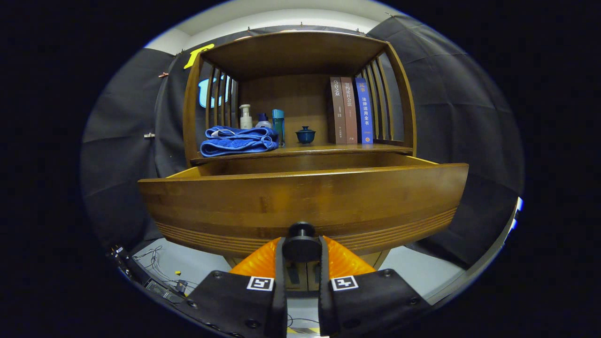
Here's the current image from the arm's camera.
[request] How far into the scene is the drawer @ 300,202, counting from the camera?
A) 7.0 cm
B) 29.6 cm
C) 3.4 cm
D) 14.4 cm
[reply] D)
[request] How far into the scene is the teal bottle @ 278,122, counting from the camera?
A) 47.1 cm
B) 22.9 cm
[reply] A)
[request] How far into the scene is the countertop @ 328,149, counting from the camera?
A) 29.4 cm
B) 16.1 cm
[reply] A)
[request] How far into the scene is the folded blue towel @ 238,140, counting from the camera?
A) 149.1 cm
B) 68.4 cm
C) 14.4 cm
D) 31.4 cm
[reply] D)
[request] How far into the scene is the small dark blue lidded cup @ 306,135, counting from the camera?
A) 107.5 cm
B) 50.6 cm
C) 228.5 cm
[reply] B)
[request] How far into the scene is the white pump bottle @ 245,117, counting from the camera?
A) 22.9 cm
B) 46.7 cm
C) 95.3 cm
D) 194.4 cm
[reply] B)
